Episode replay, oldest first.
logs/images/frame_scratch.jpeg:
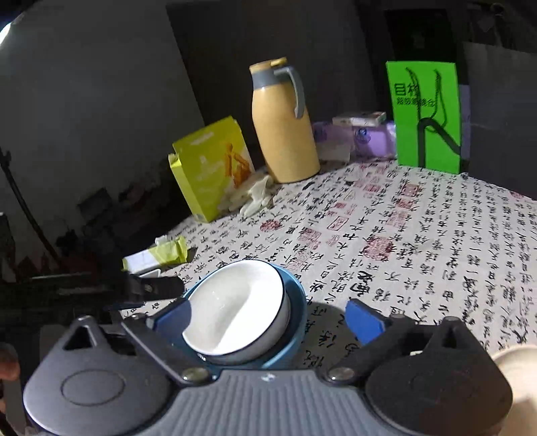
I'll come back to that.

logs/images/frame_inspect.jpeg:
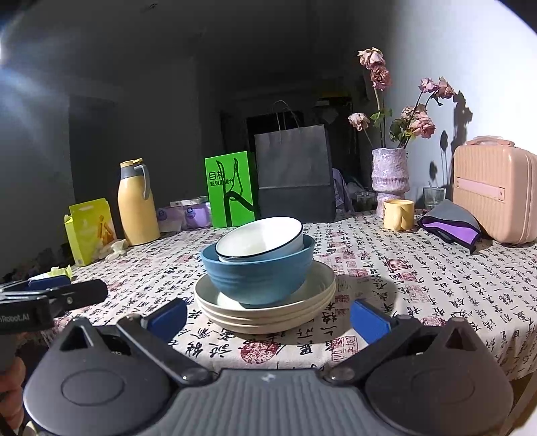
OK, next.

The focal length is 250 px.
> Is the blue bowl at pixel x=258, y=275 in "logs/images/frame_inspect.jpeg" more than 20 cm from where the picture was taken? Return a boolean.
true
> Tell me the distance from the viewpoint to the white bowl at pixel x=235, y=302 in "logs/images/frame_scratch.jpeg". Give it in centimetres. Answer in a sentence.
The depth is 29.9 cm.
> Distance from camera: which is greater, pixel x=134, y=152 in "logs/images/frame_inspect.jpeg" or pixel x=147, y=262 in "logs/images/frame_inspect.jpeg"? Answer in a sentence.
I think pixel x=134, y=152 in "logs/images/frame_inspect.jpeg".
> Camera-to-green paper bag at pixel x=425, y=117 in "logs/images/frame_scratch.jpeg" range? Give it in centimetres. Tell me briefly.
About 45.9 cm from the camera.
